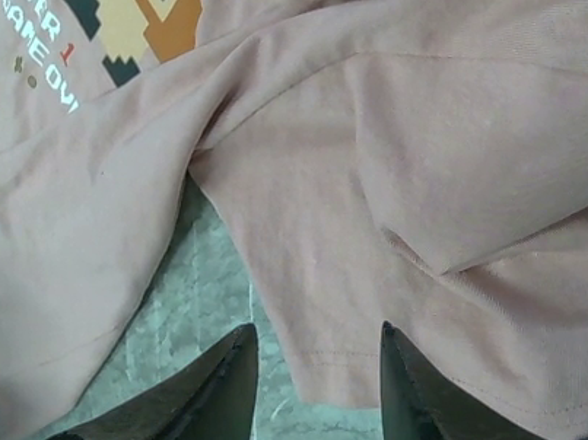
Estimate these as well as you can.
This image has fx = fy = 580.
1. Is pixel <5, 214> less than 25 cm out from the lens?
Nope
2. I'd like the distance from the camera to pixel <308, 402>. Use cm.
26.7
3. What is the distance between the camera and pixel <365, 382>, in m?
0.243
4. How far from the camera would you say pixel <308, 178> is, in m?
0.245
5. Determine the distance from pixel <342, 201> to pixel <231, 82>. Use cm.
6.4
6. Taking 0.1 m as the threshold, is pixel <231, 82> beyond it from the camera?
Yep
